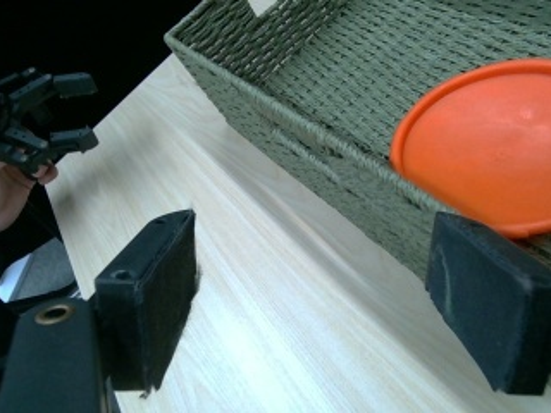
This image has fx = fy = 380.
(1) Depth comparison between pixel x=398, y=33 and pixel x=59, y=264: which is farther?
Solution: pixel x=59, y=264
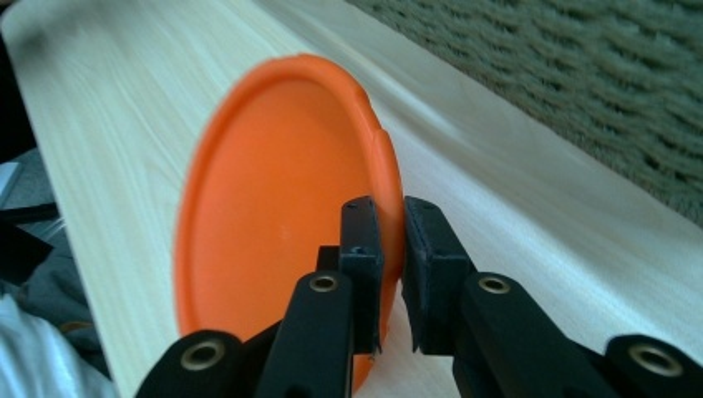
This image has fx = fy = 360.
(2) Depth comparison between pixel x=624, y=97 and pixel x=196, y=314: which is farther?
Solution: pixel x=196, y=314
